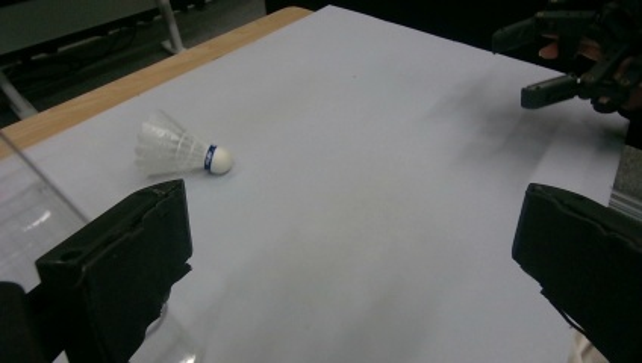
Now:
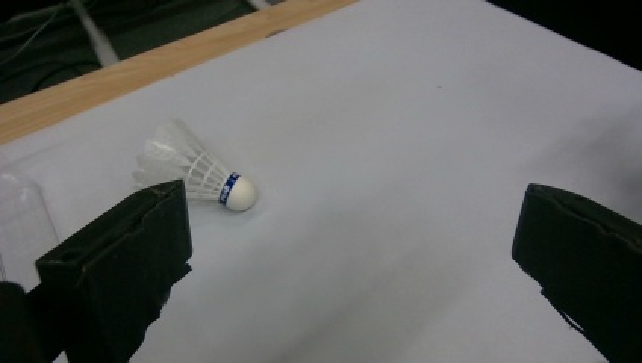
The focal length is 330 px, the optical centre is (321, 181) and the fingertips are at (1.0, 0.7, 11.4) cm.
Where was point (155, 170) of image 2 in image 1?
[152, 145]
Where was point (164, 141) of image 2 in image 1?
[156, 123]
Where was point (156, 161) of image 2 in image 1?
[152, 137]
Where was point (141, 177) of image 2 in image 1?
[141, 152]
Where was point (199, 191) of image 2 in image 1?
[188, 159]
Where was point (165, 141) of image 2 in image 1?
[157, 123]
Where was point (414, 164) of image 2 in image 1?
[346, 126]
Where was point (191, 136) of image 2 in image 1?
[174, 123]
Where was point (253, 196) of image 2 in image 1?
[230, 161]
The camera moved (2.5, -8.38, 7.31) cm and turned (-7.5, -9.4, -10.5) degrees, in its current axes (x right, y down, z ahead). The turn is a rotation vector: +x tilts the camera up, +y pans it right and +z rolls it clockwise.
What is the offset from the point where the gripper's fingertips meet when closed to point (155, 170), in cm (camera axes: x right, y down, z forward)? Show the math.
In image 1: (152, 145)
Lens distortion: small
Without the rotation = (152, 145) rotated by (7.5, 9.4, 10.5) degrees = (224, 80)
Shift in y = 80 - 170 = -90 px
Pixels from centre = 80 - 181 = -101 px
Depth = (focal length * move down - pixels from centre * move ahead) / shift = (330 * (-8.38) - (-101) * 7.31) / (-90) = (-2765.4 - (-738.31)) / (-90) = -2027.09 / (-90) = 22.5 cm
Right of the camera = (x - centre x) * depth / focal length = (155 - 321) * 22.5 / 330 = -11.3 cm
Down from the camera = (y - centre y) * depth / focal length = (170 - 181) * 22.5 / 330 = -0.8 cm
Offset = (right, down, depth) - fingertips = (-11.3, -0.8, 22.5) - (1.0, 0.7, 11.4) = (-12.3, -1.5, 11.1) cm
Between the fingers? no
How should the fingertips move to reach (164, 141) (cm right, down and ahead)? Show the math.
In image 1: (156, 123)
Lens distortion: small
Without the rotation = (156, 123) rotated by (7.5, 9.4, 10.5) degrees = (231, 59)
Shift in y = 59 - 141 = -82 px
Pixels from centre = 59 - 181 = -122 px
Depth = (focal length * move down - pixels from centre * move ahead) / shift = (330 * (-8.38) - (-122) * 7.31) / (-82) = (-2765.4 - (-891.82)) / (-82) = -1873.58 / (-82) = 22.8 cm
Right of the camera = (x - centre x) * depth / focal length = (164 - 321) * 22.8 / 330 = -10.8 cm
Down from the camera = (y - centre y) * depth / focal length = (141 - 181) * 22.8 / 330 = -2.8 cm
Offset = (right, down, depth) - fingertips = (-10.8, -2.8, 22.8) - (1.0, 0.7, 11.4) = (-11.8, -3.5, 11.4) cm
Between the fingers? no
